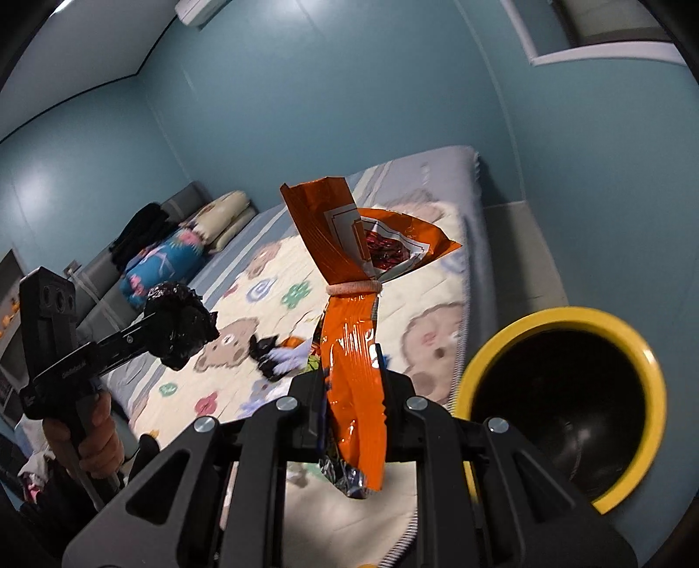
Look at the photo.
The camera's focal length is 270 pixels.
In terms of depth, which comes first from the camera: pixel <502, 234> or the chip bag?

That would be the chip bag.

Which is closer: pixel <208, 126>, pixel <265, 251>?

Should be pixel <265, 251>.

